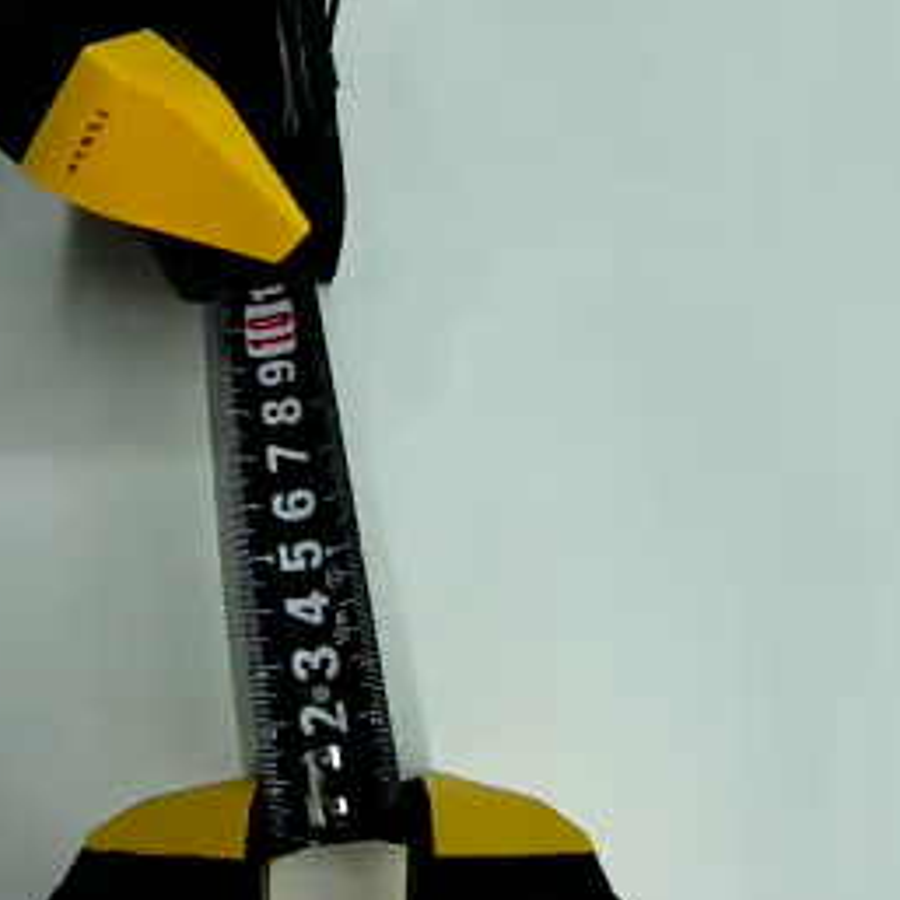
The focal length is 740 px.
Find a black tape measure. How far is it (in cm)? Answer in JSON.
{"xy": [327, 779], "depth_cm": 10.5}
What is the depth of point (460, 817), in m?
0.086
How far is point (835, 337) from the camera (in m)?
0.161
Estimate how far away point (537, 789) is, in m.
0.123
